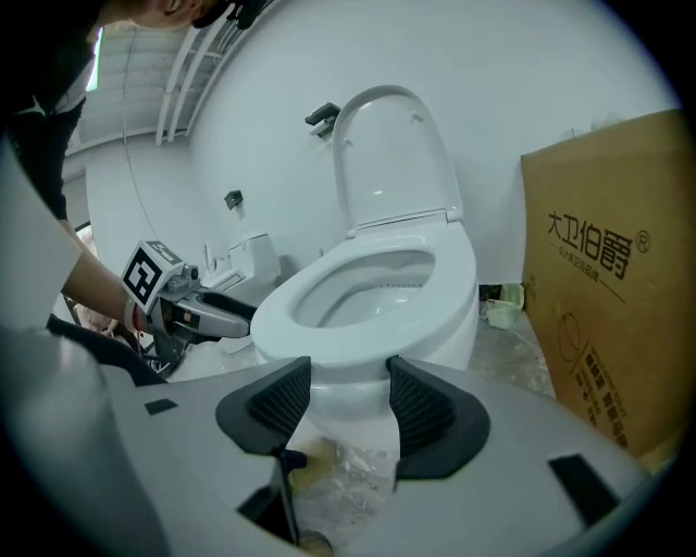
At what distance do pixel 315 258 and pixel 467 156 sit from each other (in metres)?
1.024

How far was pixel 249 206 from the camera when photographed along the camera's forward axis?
1.264m

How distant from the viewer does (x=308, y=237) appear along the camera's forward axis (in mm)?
1090

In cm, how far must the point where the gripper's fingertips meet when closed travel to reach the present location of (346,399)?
4.3

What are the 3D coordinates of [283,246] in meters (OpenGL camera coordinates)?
(-0.517, 0.257, -1.255)

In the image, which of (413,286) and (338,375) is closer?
(338,375)

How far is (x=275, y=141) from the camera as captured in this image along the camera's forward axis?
2.835ft

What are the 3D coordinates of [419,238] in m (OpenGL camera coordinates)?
(0.171, 0.095, -0.371)

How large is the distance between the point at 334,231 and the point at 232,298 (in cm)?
79.8

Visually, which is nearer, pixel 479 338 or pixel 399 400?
pixel 399 400

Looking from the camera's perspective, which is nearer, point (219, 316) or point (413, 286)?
point (219, 316)

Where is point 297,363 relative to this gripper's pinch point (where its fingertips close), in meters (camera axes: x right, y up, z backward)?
(-0.025, -0.001, 0.012)

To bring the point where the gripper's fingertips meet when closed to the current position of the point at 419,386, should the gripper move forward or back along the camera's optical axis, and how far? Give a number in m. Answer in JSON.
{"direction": "back", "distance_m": 0.037}

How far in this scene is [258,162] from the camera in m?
1.009

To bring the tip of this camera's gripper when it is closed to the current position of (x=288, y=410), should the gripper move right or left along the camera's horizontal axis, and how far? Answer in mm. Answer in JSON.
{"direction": "left", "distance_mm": 27}

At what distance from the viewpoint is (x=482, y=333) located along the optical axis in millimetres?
550

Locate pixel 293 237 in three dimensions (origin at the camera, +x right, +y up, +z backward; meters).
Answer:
(-0.405, 0.302, -1.163)

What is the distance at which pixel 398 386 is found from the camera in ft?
0.286

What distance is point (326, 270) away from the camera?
375 mm

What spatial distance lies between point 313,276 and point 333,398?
0.839ft

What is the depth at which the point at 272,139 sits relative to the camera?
0.865 meters

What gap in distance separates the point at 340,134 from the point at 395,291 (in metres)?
0.603

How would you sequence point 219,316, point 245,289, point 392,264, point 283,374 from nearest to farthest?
point 283,374 < point 219,316 < point 392,264 < point 245,289

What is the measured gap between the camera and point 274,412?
65 millimetres

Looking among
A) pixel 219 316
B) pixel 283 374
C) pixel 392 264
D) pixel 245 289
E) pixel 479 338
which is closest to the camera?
pixel 283 374

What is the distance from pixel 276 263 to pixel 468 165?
119.6cm

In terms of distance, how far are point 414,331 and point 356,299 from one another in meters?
0.378
